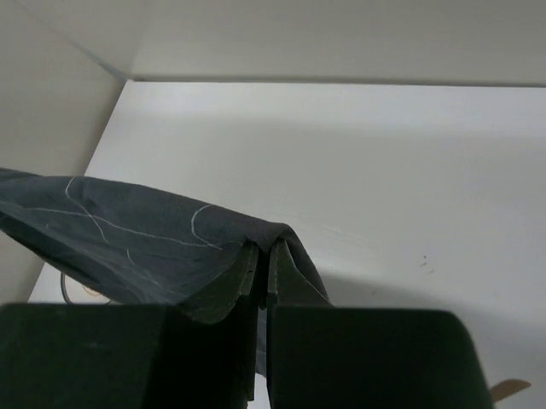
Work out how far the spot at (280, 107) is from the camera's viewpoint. Roughly 65.9 cm.
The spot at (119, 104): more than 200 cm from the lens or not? nope
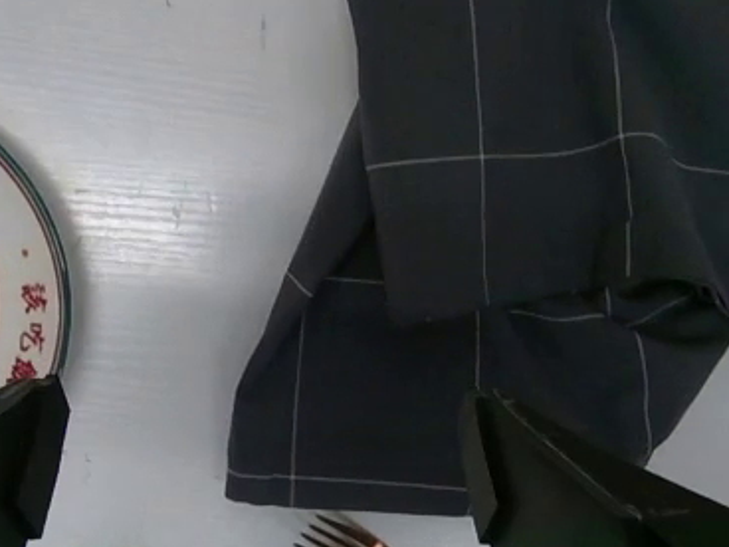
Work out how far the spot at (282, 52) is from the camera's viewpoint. Roughly 36.5 cm.
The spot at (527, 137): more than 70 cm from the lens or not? nope
